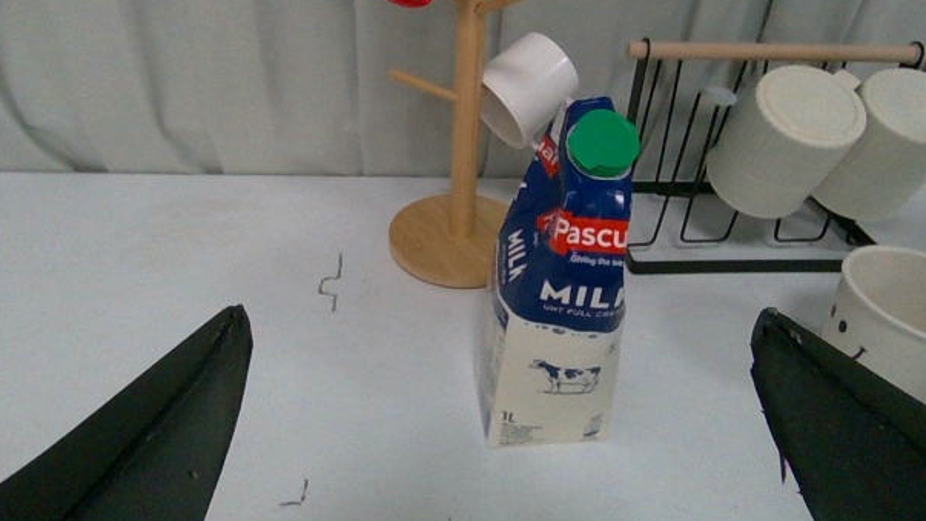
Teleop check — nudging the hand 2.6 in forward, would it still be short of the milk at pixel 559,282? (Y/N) Y.
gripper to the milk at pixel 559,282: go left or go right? Right.
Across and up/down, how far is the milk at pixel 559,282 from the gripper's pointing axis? 1.9 in right / 4.4 in down.
